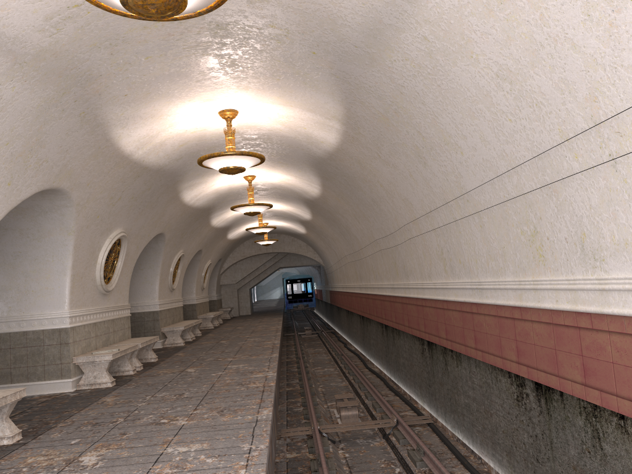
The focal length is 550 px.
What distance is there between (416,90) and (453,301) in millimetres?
3081

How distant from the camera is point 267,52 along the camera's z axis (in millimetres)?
6107

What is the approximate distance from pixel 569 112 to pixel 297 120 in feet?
17.1

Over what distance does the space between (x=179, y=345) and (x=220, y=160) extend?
807 centimetres

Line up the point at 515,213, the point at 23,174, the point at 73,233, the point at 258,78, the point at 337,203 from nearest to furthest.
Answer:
the point at 515,213, the point at 23,174, the point at 258,78, the point at 73,233, the point at 337,203

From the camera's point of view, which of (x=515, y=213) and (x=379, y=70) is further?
(x=379, y=70)

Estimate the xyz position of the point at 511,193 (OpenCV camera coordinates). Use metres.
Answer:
(1.75, -0.39, 4.89)

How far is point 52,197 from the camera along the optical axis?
24.8ft

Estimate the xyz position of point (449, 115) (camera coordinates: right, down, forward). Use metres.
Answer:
(1.27, -1.16, 5.23)

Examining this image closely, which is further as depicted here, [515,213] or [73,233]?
[73,233]

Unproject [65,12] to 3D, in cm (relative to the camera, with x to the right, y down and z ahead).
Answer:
(-212, -190, 463)

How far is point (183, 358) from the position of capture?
11.5 metres

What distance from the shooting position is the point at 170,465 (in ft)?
14.2

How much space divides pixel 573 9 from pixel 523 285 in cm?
265

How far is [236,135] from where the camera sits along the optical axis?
9497mm

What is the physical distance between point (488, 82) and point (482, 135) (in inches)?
27.7

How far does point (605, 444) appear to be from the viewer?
4.12 metres

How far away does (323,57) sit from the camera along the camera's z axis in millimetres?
5874

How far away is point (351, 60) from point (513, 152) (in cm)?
203

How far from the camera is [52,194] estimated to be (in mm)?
7473

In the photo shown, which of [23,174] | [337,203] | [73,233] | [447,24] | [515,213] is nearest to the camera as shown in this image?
[447,24]

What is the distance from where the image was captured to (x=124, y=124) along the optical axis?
7.29 m
